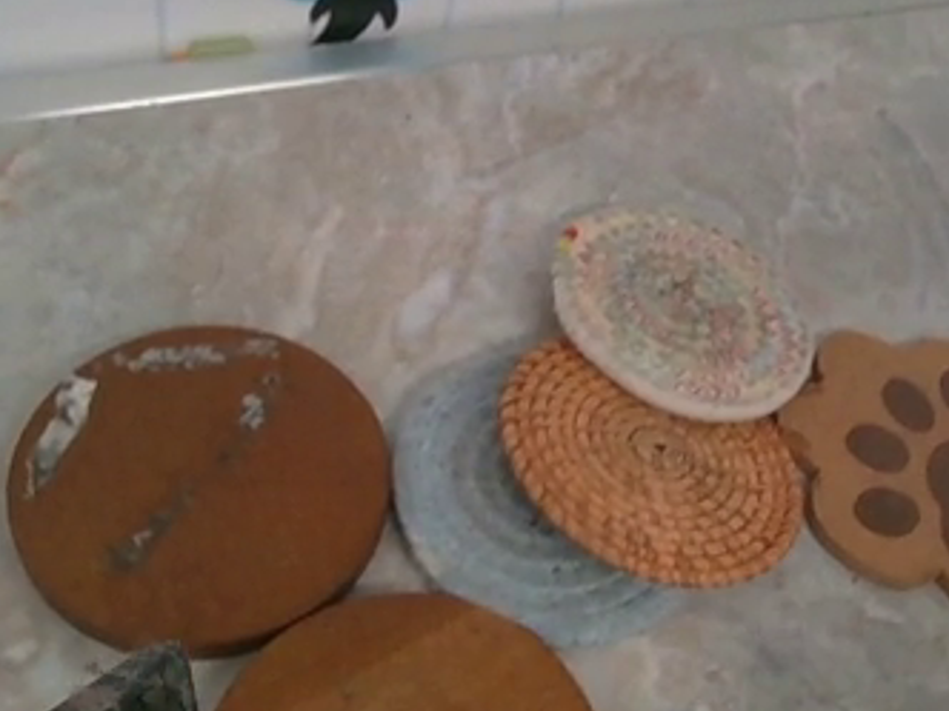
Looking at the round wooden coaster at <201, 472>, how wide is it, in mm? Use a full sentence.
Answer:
Edge to edge, the round wooden coaster at <201, 472> spans 107 mm.
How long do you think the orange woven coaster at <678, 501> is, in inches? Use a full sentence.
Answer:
The estimate for the length of the orange woven coaster at <678, 501> is 4.1 in.
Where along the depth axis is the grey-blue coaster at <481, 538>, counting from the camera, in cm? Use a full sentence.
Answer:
The grey-blue coaster at <481, 538> has a depth from the camera of 34.7 cm.
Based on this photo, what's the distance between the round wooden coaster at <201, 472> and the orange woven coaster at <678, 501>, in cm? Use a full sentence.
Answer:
distance from the round wooden coaster at <201, 472> to the orange woven coaster at <678, 501> is roughly 14.6 cm
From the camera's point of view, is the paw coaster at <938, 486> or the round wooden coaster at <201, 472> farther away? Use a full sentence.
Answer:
In terms of distance to the camera, between the round wooden coaster at <201, 472> and the paw coaster at <938, 486> the larger belongs to the paw coaster.
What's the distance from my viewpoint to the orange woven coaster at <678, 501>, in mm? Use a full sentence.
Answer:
Measured from the camera, the orange woven coaster at <678, 501> is 356 mm away.
